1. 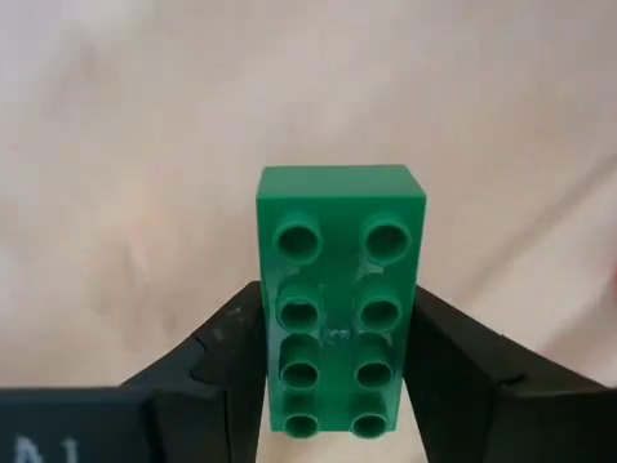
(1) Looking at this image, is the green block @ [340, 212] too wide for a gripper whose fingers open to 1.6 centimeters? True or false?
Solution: true
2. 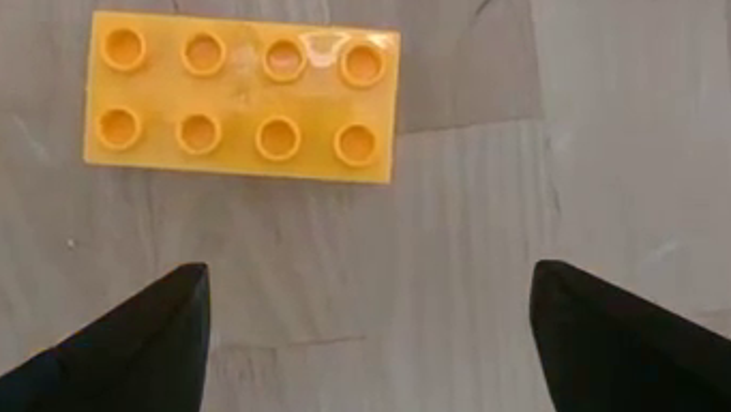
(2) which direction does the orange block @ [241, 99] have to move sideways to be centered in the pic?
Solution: right
